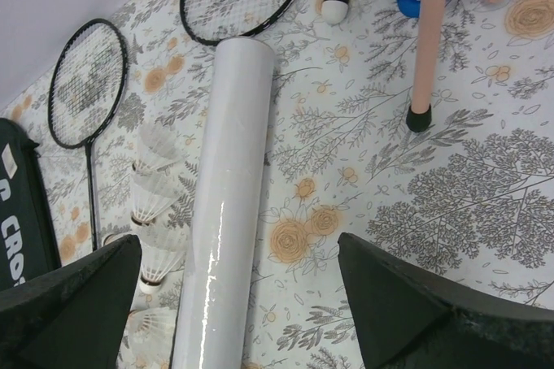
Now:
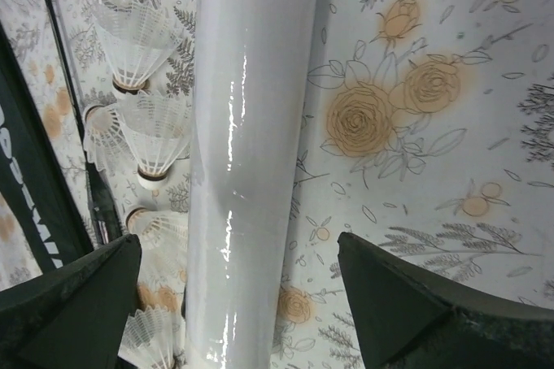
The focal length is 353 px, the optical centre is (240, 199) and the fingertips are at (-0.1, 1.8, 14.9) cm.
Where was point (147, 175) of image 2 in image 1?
[147, 280]
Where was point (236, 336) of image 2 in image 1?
out of view
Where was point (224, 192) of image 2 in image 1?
[207, 278]
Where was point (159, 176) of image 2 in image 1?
[156, 282]
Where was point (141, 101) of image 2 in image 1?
[150, 230]
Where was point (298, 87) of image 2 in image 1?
[253, 220]
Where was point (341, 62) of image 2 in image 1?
[277, 208]
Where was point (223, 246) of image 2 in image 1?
[203, 317]
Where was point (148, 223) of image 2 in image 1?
[140, 322]
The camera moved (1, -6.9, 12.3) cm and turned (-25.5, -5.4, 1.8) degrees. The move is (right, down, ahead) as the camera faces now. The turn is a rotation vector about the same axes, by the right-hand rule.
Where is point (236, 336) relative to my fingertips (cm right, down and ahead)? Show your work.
In image 1: out of view, so can't triangulate
Estimated depth ≈ 23.0 cm
Right of the camera = (x − centre x) × depth / focal length = (236 − 240) × 23.0 / 353 = -0.3 cm
Down from the camera = (y − centre y) × depth / focal length = (336 − 199) × 23.0 / 353 = 8.9 cm
From the fingertips = (right, down, depth) − fingertips = (-0.3, 8.9, 23.0) − (-0.1, 1.8, 14.9) = (-0.2, 7.1, 8.1) cm
Is that point where the fingertips would close? no
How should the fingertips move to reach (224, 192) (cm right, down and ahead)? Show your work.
In image 1: (207, 278)
Lens distortion: small
With the camera's turn undone = (207, 278) rotated by (25.5, 5.4, -1.8) degrees = (241, 119)
Disparity in y = 119 − 192 = -73 px
Pixels from centre = 119 − 199 = -80 px
Depth = (focal length × move down − pixels from centre × move ahead) / disparity = (353 × (-6.9) − (-80) × 12.3) / (-73) = (-2435.7 − (-984)) / (-73) = -1451.7 / (-73) = 19.9 cm
Right of the camera = (x − centre x) × depth / focal length = (224 − 240) × 19.9 / 353 = -0.9 cm
Down from the camera = (y − centre y) × depth / focal length = (192 − 199) × 19.9 / 353 = -0.4 cm
From the fingertips = (right, down, depth) − fingertips = (-0.9, -0.4, 19.9) − (-0.1, 1.8, 14.9) = (-0.8, -2.2, 5.0) cm
Is that point where the fingertips would close? no
